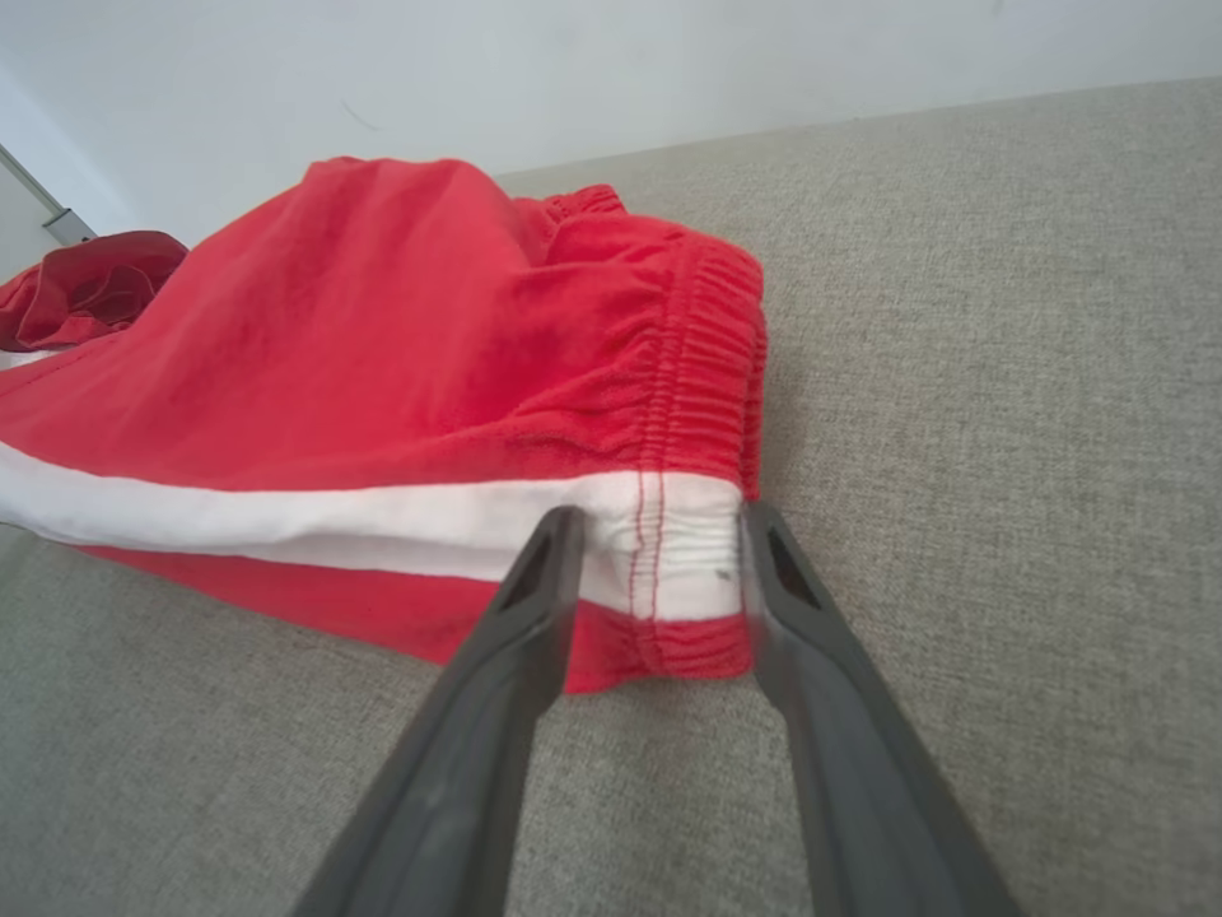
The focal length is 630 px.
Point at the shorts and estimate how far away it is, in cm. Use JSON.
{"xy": [378, 330], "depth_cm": 16.0}
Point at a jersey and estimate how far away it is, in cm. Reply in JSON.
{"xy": [35, 301], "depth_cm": 32.0}
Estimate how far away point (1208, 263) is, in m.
0.135
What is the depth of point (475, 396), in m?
0.135
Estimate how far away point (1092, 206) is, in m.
0.159
